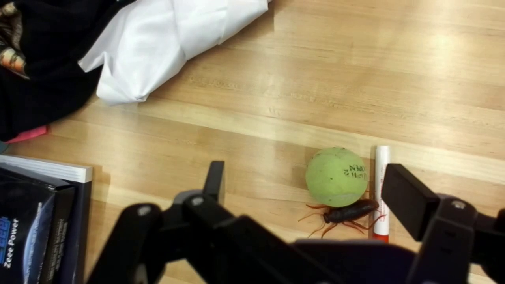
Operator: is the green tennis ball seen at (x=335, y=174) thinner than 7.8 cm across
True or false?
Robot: True
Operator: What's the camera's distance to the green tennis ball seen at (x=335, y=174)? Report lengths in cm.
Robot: About 28.4 cm
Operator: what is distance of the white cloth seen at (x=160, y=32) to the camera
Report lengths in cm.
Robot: About 35.1 cm
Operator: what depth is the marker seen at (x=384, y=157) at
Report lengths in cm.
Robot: About 32.2 cm
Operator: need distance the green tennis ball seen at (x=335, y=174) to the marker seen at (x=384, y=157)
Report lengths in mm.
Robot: About 77 mm
